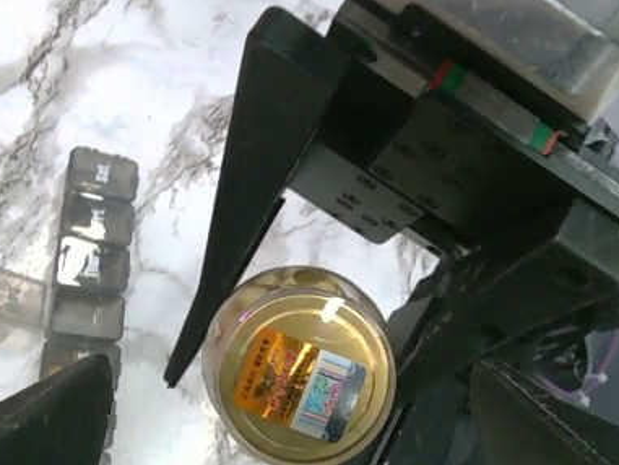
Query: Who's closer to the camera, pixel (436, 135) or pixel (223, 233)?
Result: pixel (436, 135)
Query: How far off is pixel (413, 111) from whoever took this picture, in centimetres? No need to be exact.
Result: 15
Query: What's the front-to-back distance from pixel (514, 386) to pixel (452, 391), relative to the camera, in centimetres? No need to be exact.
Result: 36
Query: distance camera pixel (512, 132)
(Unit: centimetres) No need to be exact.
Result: 14
